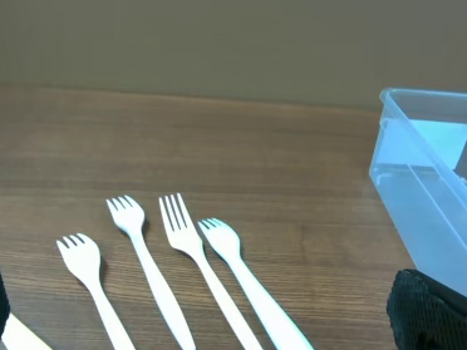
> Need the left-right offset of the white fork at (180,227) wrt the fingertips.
left: 1.9 cm
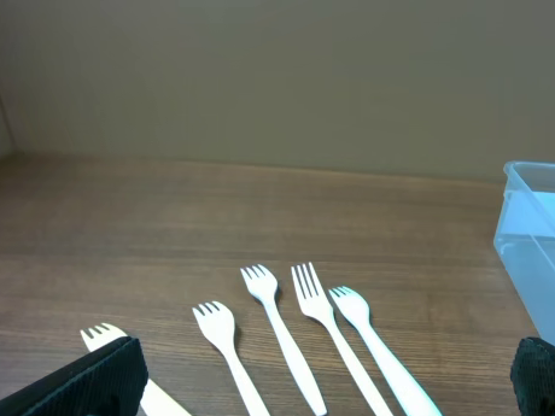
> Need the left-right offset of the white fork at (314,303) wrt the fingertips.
left: 1.6 cm
